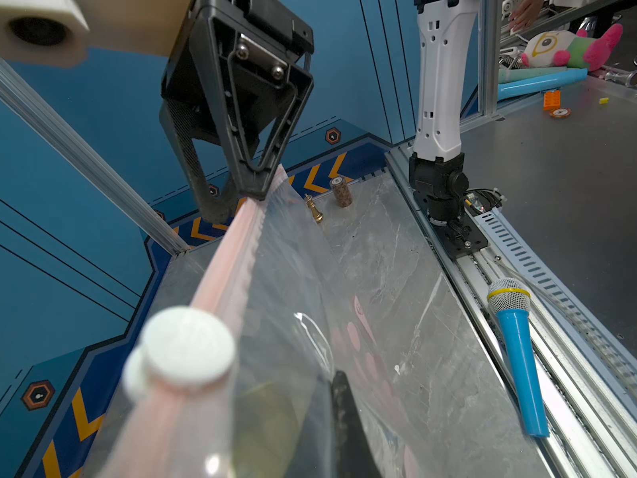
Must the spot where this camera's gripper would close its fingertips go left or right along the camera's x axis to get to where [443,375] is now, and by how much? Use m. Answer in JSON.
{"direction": "right", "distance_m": 0.167}

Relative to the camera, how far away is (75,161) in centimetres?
70.5

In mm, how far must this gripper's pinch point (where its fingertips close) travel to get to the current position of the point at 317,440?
30

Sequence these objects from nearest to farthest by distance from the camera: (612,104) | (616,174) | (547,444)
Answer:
(547,444)
(616,174)
(612,104)

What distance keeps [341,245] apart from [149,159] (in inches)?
22.37

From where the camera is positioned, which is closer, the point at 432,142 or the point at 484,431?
the point at 484,431

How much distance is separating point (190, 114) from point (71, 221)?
68.3cm

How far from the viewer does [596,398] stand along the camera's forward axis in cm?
29.0

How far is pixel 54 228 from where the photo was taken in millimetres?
628

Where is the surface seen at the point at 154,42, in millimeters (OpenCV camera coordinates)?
(-94, -107, 159)

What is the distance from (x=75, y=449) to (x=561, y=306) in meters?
0.859

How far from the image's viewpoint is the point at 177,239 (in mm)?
910

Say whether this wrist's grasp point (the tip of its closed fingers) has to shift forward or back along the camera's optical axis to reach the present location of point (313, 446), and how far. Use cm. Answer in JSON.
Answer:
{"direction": "back", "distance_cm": 3.1}

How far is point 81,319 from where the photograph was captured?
0.620 meters

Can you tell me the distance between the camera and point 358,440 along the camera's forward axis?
0.066 metres

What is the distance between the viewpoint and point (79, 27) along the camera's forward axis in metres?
0.131

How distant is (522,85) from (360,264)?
63.1 cm

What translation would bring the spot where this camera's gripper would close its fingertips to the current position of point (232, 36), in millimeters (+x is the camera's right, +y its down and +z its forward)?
(-49, -144, 40)

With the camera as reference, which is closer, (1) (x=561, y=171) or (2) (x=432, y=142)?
(2) (x=432, y=142)

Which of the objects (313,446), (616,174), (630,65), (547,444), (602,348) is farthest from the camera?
(630,65)

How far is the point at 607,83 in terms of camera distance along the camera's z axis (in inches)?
23.14

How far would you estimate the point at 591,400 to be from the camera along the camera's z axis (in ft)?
0.940

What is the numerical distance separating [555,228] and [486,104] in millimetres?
405

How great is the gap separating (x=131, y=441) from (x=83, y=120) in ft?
2.851

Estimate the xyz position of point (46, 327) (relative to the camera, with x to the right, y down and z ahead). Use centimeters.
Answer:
(-52.8, 16.1, 56.0)

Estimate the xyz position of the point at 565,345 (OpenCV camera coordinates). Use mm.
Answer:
(318, 128, 327)
